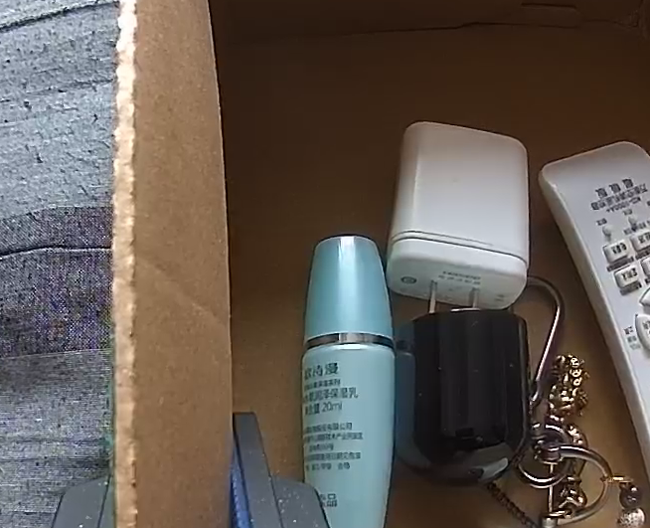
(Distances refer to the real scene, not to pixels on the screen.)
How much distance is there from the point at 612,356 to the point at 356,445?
0.283ft

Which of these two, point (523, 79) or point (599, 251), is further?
point (523, 79)

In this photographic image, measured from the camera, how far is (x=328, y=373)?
0.16 meters

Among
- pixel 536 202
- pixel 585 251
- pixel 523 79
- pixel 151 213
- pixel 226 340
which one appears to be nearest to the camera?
pixel 151 213

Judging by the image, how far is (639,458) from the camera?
0.18 m

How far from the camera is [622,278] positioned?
17.4 centimetres

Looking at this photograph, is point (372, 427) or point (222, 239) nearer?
point (222, 239)

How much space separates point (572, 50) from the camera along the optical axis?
0.24 m

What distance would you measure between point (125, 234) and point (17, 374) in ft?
0.42

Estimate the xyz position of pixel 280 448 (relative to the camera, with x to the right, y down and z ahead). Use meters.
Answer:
(-0.012, 0.054, 0.173)

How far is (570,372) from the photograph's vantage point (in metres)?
0.18

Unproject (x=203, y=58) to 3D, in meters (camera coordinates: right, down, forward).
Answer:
(-0.027, -0.048, 0.135)

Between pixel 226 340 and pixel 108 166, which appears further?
pixel 108 166

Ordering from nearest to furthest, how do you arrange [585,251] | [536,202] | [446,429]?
[446,429] < [585,251] < [536,202]

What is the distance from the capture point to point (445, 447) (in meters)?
0.15

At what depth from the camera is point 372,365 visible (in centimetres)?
16.1

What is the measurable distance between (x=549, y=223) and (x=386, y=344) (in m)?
0.08

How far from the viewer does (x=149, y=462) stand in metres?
0.07

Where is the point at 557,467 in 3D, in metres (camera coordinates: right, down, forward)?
(0.071, 0.058, 0.166)

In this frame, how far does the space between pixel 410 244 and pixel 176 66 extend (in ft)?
0.28

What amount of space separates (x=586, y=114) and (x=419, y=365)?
0.14 metres

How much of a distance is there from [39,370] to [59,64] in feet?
0.44

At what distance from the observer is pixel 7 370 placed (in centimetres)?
17.7
